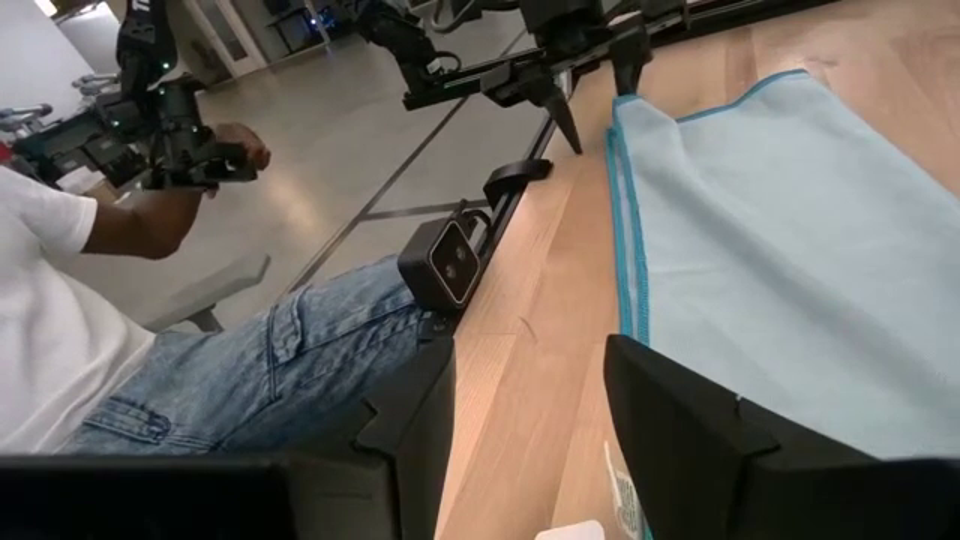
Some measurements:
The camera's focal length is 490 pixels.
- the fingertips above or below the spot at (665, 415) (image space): above
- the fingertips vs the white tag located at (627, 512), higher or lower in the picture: higher
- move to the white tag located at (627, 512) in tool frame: 4.6 centimeters right, 9.8 centimeters down and 4.8 centimeters forward
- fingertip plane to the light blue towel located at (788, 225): 17.2 centimeters
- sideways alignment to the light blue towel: 16.4 centimeters right
